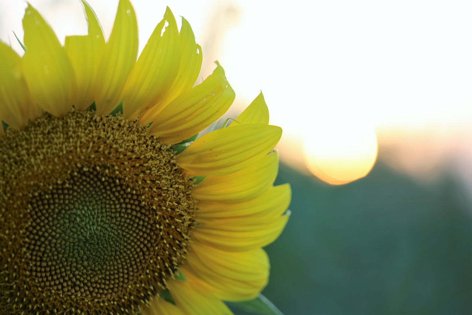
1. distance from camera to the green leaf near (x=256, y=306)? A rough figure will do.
421 mm
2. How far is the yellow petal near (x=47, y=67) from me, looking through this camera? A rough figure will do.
338 mm
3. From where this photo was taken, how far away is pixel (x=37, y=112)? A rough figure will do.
359 mm
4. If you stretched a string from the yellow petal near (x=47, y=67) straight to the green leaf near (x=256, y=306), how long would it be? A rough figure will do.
192 mm
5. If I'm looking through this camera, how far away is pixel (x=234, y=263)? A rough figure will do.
418 mm
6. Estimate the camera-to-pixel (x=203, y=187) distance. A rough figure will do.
411 mm
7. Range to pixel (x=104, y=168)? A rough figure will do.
376 mm
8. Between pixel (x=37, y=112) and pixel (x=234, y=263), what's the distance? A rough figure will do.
149 mm
